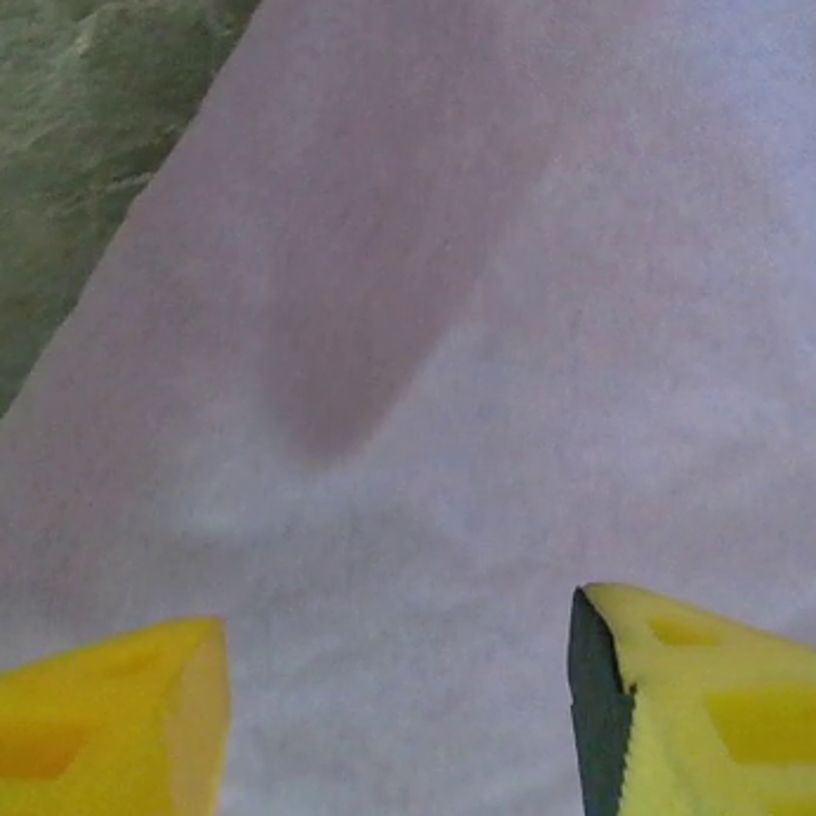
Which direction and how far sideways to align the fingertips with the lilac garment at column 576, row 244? right: 0.028 meters
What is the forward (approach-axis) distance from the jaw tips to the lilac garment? 0.065 meters
